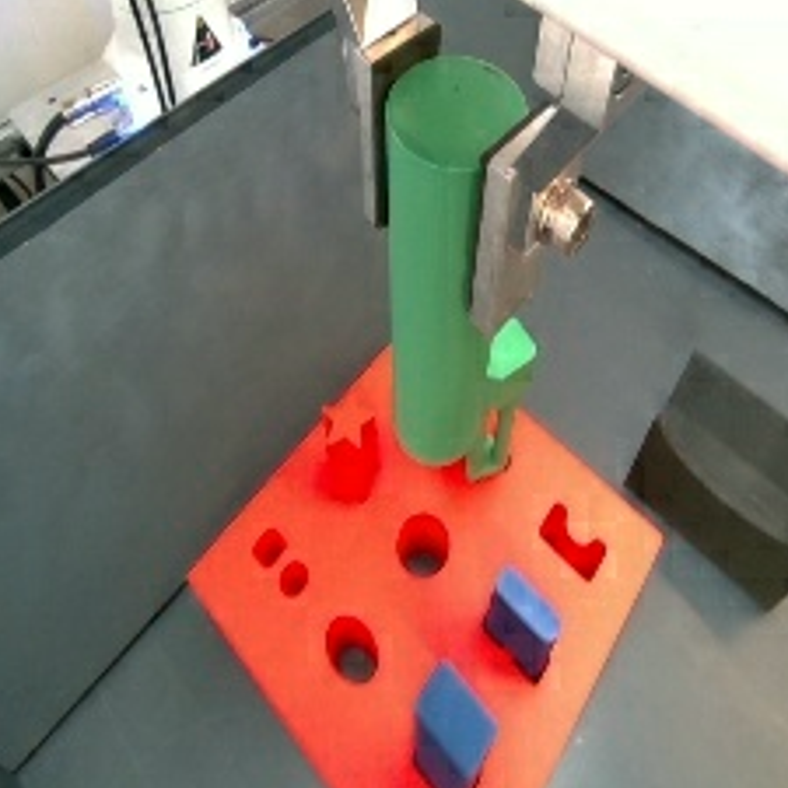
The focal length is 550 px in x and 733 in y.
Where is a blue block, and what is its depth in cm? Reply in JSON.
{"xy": [457, 733], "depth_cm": 22.5}
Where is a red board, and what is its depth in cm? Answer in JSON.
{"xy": [295, 565], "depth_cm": 37.2}
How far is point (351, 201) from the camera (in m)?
0.484
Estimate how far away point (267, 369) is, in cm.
44.3
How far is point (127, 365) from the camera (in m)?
0.385
